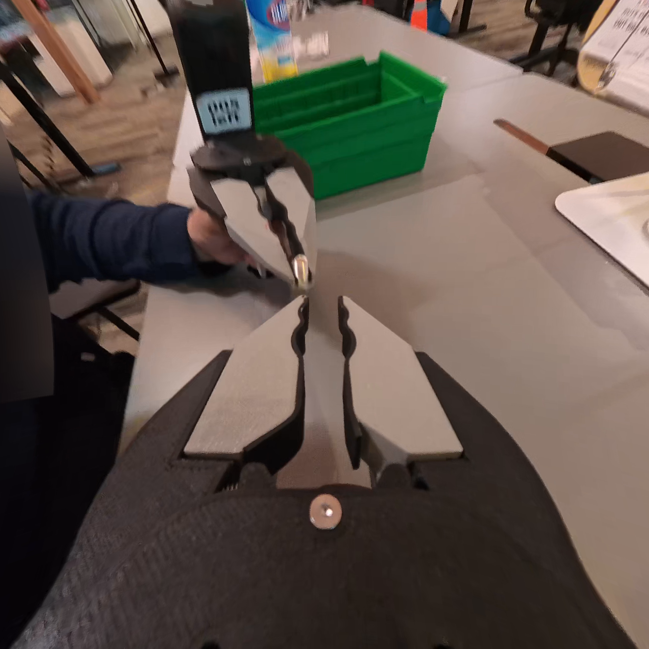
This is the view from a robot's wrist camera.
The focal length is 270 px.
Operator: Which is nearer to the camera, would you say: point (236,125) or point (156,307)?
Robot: Point (236,125).
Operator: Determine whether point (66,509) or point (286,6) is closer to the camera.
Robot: Point (66,509).
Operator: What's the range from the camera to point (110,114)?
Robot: Roughly 341.6 cm.
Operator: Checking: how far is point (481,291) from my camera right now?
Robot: Roughly 28.1 cm.
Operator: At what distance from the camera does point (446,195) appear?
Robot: Roughly 37.6 cm.
